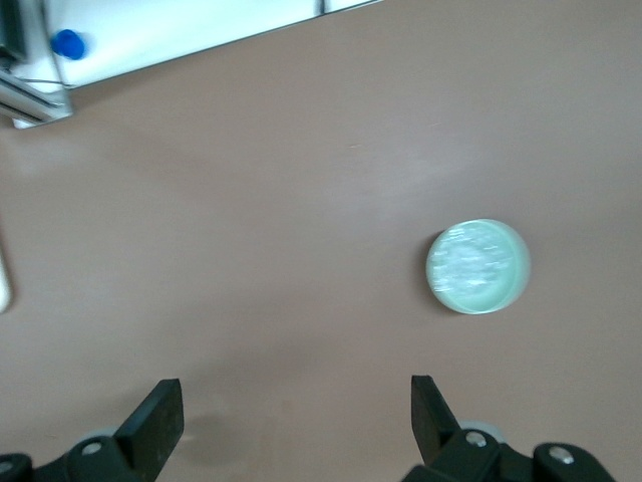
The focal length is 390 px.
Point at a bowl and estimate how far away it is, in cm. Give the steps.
Position in the image: (479, 266)
Edge pixels: (470, 221), (485, 312)
Apparent span = √((485 - 470)² + (312 - 221)²) = 92 px
Real span ≈ 13.5 cm
Distance from the camera = focal length · real span / apparent span = 390 · 13.5 / 92 = 57.2 cm
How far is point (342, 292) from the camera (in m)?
0.604
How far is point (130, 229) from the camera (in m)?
0.596
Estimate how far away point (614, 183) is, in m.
0.606
